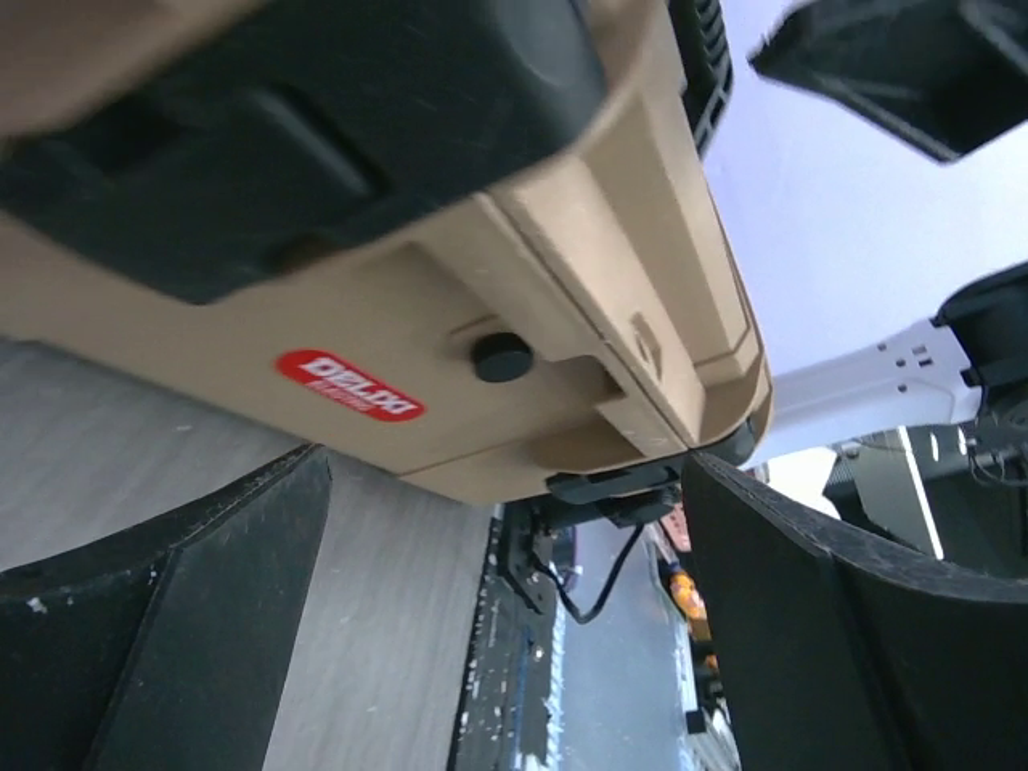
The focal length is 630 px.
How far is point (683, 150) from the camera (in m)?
0.172
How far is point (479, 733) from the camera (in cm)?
37.4
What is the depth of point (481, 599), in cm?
42.8
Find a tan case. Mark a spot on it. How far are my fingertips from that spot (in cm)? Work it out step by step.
Where the fingertips would meet: pixel (505, 460), depth ≈ 14.9 cm
Tan case: pixel (595, 256), depth ≈ 16.6 cm
Ahead = object depth − fingertip depth = 16.6 − 14.9 = 1.7 cm
Right of the fingertips ≈ 2.3 cm
Down from the fingertips ≈ -5.2 cm
Total distance = √(ahead² + right² + down²) = √(1.7² + 2.3² + (-5.2)²) = 5.9 cm
